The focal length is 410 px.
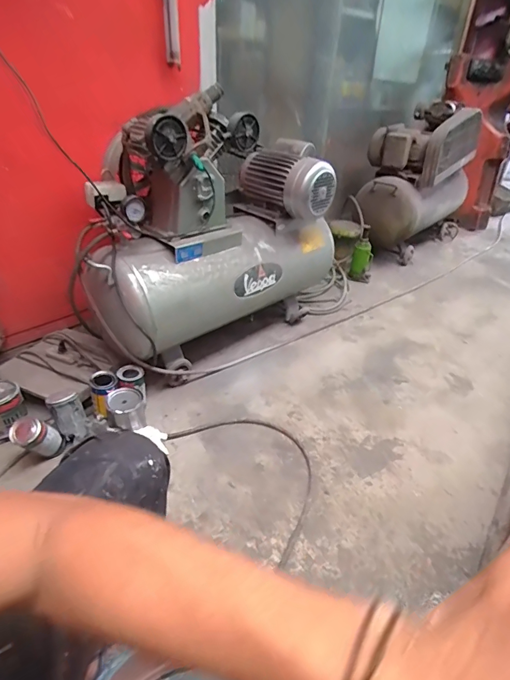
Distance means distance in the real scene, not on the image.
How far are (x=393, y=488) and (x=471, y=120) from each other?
6.091ft

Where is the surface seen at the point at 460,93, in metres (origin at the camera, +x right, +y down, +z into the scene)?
(1.173, -1.409, 2.361)

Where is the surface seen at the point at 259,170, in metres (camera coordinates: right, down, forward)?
(0.015, -0.584, 1.420)

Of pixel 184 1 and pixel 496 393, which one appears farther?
pixel 496 393

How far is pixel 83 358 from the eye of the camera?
122.0 cm

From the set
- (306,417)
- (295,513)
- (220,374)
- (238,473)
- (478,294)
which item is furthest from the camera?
(478,294)

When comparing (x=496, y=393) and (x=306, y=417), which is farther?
(x=496, y=393)

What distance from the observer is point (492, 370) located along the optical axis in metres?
1.464

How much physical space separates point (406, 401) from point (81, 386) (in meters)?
0.968

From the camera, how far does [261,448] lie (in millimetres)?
1117

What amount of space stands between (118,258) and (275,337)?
70.2 cm

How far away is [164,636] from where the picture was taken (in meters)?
0.216

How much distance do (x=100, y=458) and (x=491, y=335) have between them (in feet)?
5.276

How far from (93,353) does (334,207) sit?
1682 mm

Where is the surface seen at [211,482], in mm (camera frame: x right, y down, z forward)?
(-109, 355, 1031)

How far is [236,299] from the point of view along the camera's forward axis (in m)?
1.286

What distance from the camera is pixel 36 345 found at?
1.274 metres

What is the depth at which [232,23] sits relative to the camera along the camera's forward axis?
1.450 meters

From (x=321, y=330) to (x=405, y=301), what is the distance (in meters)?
0.493

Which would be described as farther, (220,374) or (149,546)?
(220,374)

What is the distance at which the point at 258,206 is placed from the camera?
4.833ft

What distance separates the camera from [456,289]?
1970 mm

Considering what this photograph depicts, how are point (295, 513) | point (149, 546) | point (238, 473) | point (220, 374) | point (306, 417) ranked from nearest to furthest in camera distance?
point (149, 546), point (295, 513), point (238, 473), point (306, 417), point (220, 374)
